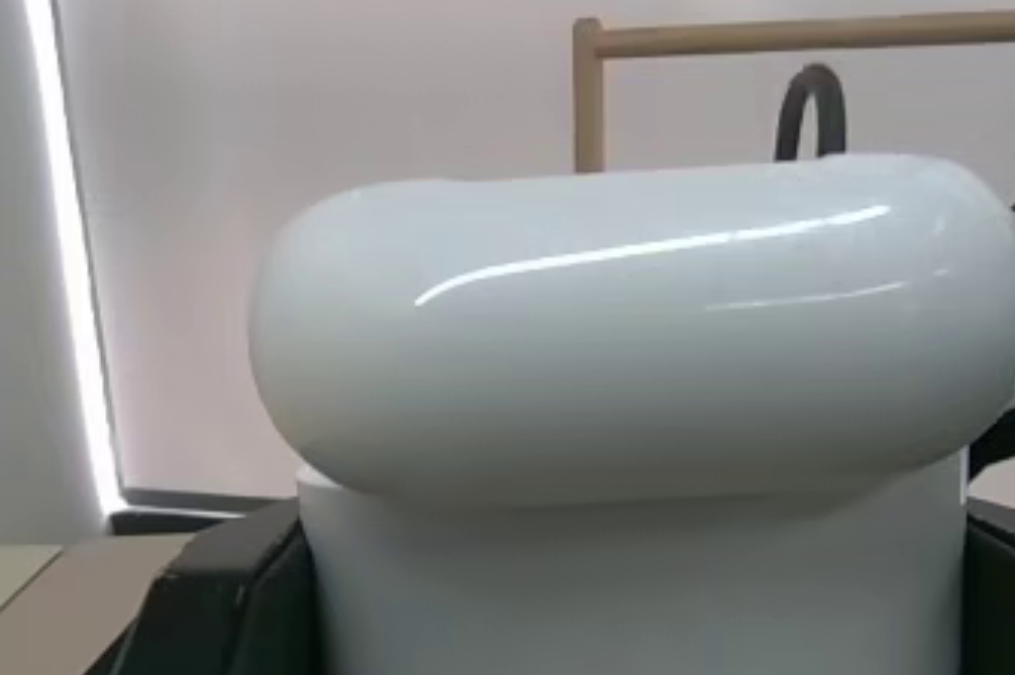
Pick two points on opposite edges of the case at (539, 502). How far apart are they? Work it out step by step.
Actual size ~ 4.8 cm
Opposite edges: (303, 517), (962, 477)
Apparent size = sqrt((962 - 303)**2 + (517 - 477)**2) = 660 px
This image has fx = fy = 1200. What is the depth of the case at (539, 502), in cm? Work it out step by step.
Depth = focal length * actual size / apparent size = 1200 * 4.8 / 660 = 8.7 cm
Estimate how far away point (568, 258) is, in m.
0.075
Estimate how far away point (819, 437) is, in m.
0.077
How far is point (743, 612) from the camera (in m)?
0.088
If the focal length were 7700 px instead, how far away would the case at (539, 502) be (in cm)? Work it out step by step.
Depth = focal length * actual size / apparent size = 7700 * 4.8 / 660 = 56.0 cm
